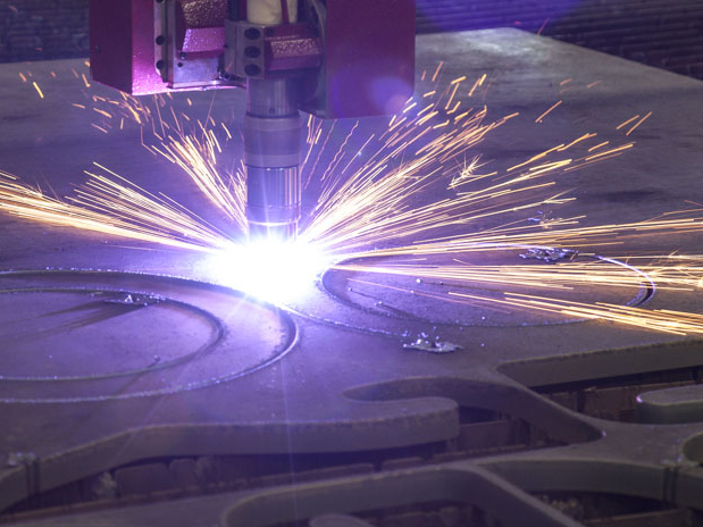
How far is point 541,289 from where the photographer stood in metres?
3.61

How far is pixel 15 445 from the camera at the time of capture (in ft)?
8.15

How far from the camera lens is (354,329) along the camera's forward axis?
3.22 metres

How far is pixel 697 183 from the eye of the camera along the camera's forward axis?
4.83 meters

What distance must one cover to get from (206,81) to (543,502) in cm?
137

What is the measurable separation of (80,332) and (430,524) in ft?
3.61

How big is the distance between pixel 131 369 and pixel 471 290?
110 centimetres

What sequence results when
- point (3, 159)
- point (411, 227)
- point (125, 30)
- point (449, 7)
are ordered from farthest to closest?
1. point (449, 7)
2. point (3, 159)
3. point (411, 227)
4. point (125, 30)

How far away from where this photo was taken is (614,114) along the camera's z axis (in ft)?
20.1

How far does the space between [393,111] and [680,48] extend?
5.14 m

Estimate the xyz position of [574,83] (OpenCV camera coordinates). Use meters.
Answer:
(1.22, -0.99, 6.96)

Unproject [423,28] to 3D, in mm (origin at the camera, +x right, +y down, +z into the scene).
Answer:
(497, -1632, 8814)

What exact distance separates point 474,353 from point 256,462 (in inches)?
26.5

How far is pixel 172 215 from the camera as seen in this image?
4.32m

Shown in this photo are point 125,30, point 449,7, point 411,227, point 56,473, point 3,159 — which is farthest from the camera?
point 449,7

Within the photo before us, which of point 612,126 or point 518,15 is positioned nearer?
point 612,126

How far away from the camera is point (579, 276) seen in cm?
371

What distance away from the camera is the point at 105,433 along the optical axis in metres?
2.54

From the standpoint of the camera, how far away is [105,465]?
250 cm

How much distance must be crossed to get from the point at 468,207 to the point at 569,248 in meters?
0.57

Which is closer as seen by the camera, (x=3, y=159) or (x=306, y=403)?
(x=306, y=403)

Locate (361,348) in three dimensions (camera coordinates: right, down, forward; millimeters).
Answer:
(25, 207, 3090)

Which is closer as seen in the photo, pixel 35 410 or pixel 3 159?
pixel 35 410
